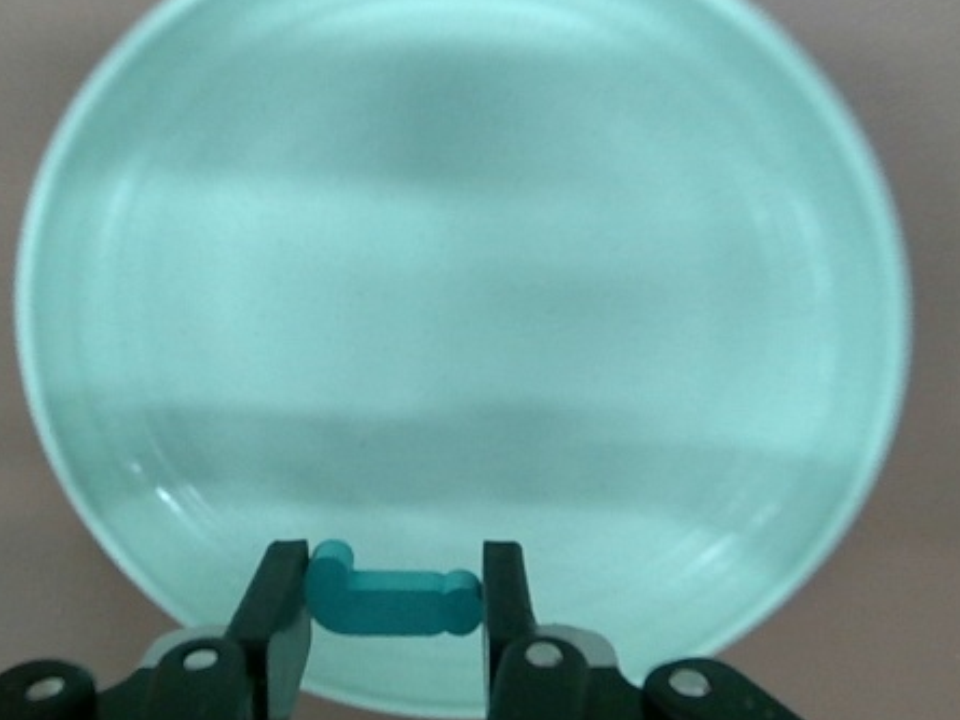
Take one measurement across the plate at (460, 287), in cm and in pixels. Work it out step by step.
Physical size ≈ 19.3 cm
Edges: (22, 229), (909, 332)
Size in pixels = √((909 − 22)² + (332 − 229)²) = 893 px
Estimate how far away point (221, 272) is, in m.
0.206
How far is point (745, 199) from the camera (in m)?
0.190
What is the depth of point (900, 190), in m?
0.196
